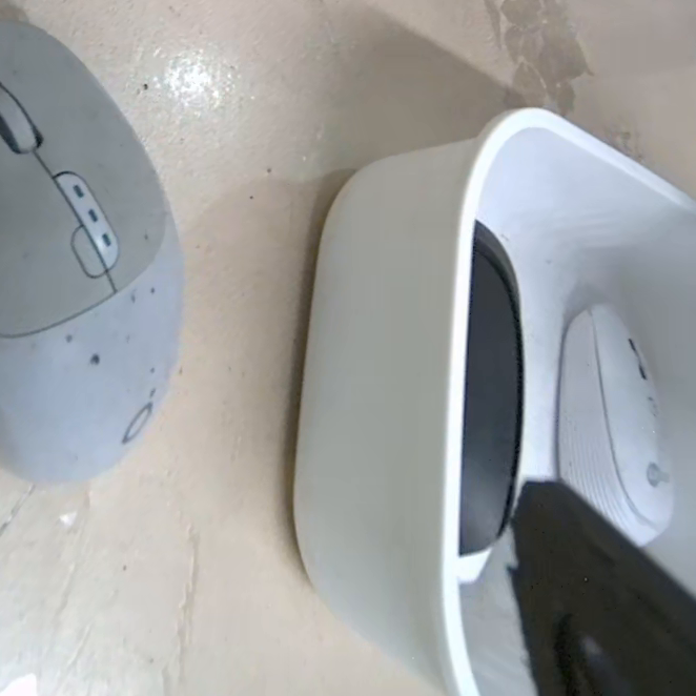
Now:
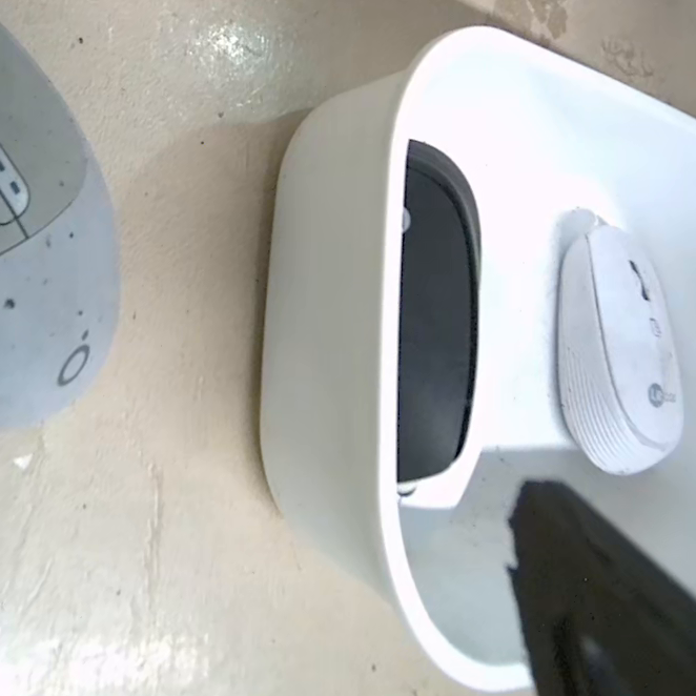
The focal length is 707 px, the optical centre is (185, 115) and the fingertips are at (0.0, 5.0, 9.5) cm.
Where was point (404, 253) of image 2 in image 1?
[468, 328]
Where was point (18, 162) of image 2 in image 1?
[109, 213]
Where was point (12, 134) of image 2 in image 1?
[103, 183]
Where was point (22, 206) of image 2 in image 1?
[112, 259]
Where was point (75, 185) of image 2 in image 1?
[156, 239]
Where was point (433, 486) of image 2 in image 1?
[478, 561]
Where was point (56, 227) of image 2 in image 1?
[140, 282]
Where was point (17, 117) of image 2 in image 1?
[108, 166]
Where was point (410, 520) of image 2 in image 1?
[461, 596]
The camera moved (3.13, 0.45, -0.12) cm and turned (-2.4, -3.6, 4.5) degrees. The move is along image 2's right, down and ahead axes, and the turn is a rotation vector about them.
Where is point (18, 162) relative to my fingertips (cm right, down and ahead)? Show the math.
In image 1: (109, 213)
Lens distortion: small
Without the rotation = (109, 213) rotated by (2.4, 3.6, -4.5) degrees = (161, 186)
Shift in x = 161 - 18 = 143 px
Pixels from centre = 161 - 185 = -24 px
Depth = (focal length · move right - pixels from centre · move ahead) / shift = (707 · 3.13 - (-24) · (-0.12)) / 143 = (2212.91 - 2.88) / 143 = 2210.03 / 143 = 15.5 cm
Right of the camera = (x - centre x) · depth / focal length = (18 - 185) · 15.5 / 707 = -3.7 cm
Down from the camera = (y - centre y) · depth / focal length = (162 - 115) · 15.5 / 707 = 1.0 cm
From the fingertips = (right, down, depth) - fingertips = (-3.7, 1.0, 15.5) - (0.0, 5.0, 9.5) = (-3.7, -4.0, 6.0) cm
Between the fingers? no
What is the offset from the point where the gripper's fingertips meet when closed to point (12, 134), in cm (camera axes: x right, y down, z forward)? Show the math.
In image 1: (103, 183)
Lens distortion: small
Without the rotation = (103, 183) rotated by (2.4, 3.6, -4.5) degrees = (152, 157)
Shift in x = 152 - 12 = 140 px
Pixels from centre = 152 - 185 = -33 px
Depth = (focal length · move right - pixels from centre · move ahead) / shift = (707 · 3.13 - (-33) · (-0.12)) / 140 = (2212.91 - 3.96) / 140 = 2208.95 / 140 = 15.8 cm
Right of the camera = (x - centre x) · depth / focal length = (12 - 185) · 15.8 / 707 = -3.9 cm
Down from the camera = (y - centre y) · depth / focal length = (134 - 115) · 15.8 / 707 = 0.4 cm
From the fingertips = (right, down, depth) - fingertips = (-3.9, 0.4, 15.8) - (0.0, 5.0, 9.5) = (-3.9, -4.6, 6.3) cm
Between the fingers? no
